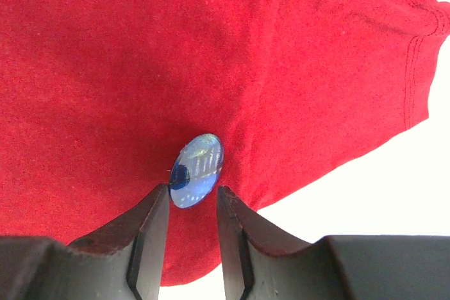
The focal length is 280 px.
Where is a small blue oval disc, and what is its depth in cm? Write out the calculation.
Pixel: (196, 170)
Edges: (177, 206), (215, 135)
Size in the image = √((215 − 177)² + (206 − 135)²) = 81 px
True size ≈ 4.3 cm
Distance = focal length × true size / size in the image = 280 × 4.3 / 81 = 14.9 cm
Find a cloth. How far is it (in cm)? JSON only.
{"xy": [77, 86], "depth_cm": 11.4}
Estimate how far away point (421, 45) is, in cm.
18.3
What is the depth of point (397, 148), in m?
0.249
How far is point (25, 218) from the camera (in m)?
0.135
